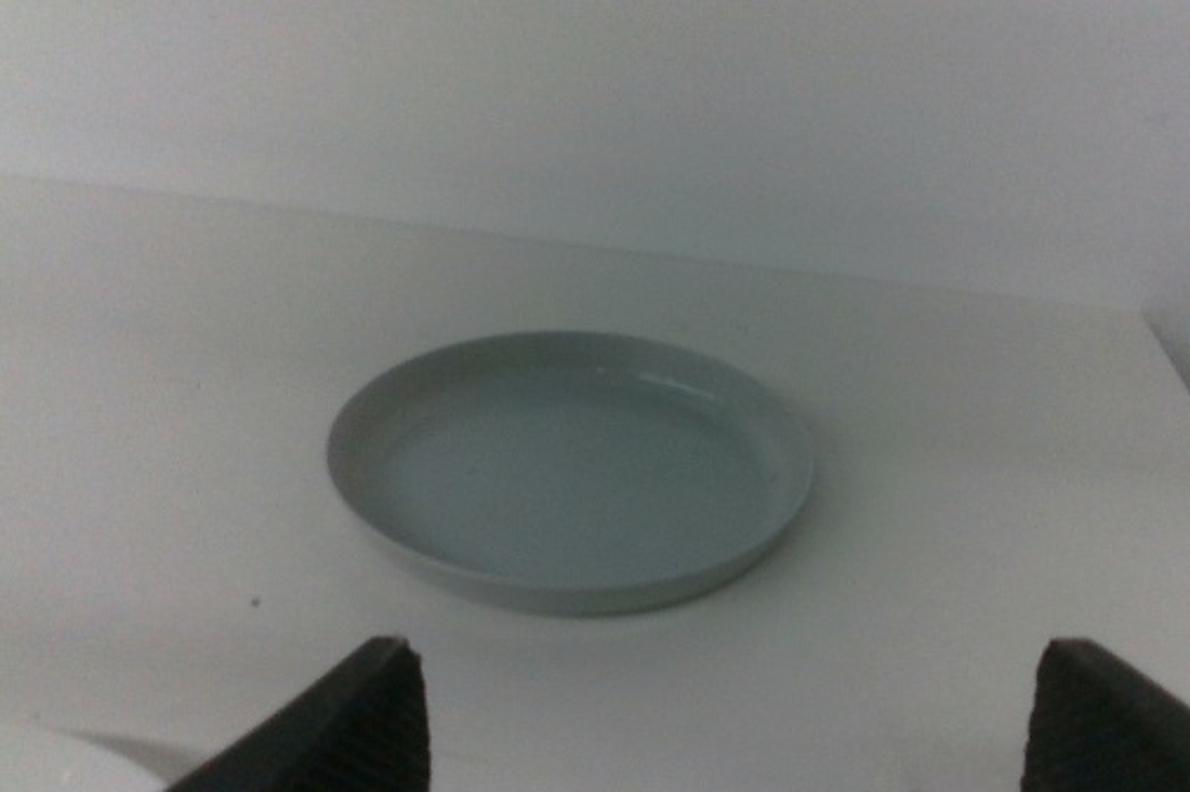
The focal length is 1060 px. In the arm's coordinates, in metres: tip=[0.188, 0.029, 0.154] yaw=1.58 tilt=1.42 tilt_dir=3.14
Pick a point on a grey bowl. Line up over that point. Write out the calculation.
Grey bowl: at (576, 467)
Where the gripper would land: below the picture
Error right in the picture ≈ -0.039 m
Error up in the picture ≈ 0.287 m
Picture right, in the arm's axes = (cos(yaw), sin(yaw)) = (cos(1.58), sin(1.58)) = (-0.009, 1.000)
Picture up, in the arm's axes = (-sin(yaw), cos(yaw)) = (-1.000, -0.009)
Move = error right × picture right + error up × picture up = -0.039 × (-0.009, 1.000) + 0.287 × (-1.000, -0.009) = (-0.287, -0.042) m
Target = tip + move = (0.188, 0.029) + (-0.287, -0.042) = (-0.099, -0.013) m
Length of the move = √((-0.287)² + (-0.042)²) = 0.290 m
Lined up to begin with (within 0.02 m)? 0.290 ≥ 0.02, so no
